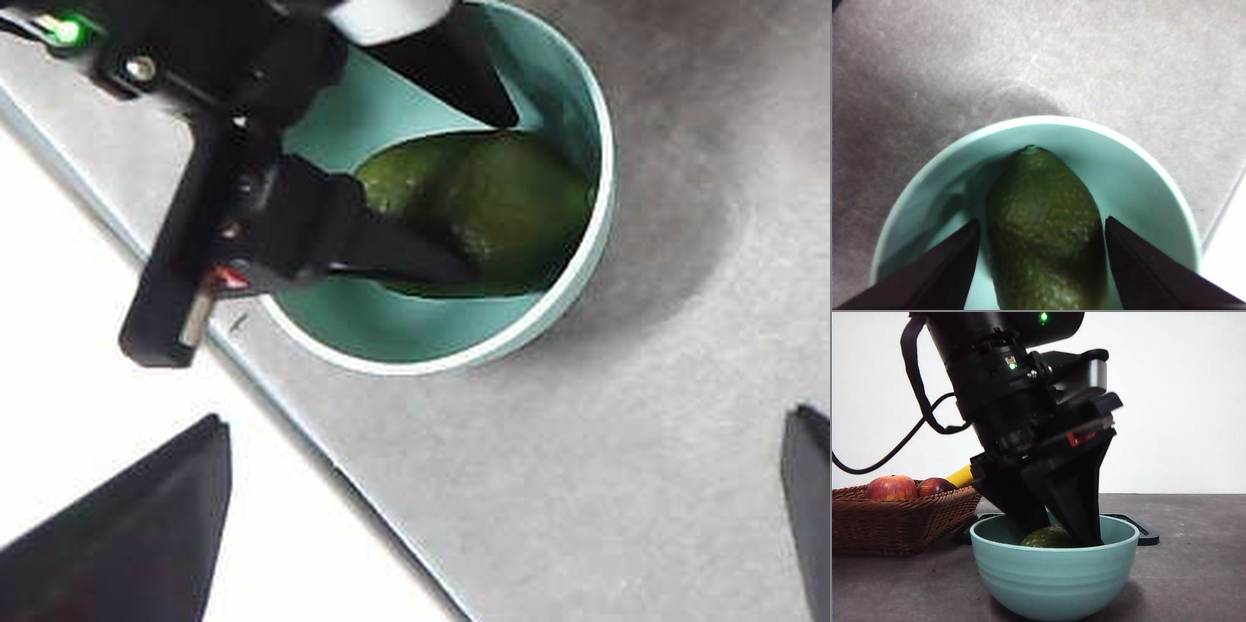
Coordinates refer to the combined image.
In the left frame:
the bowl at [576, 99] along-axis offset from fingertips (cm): 22
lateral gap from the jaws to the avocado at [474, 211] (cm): 1 to the left
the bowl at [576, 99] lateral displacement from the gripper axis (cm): 2 to the right
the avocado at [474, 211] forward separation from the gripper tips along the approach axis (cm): 19
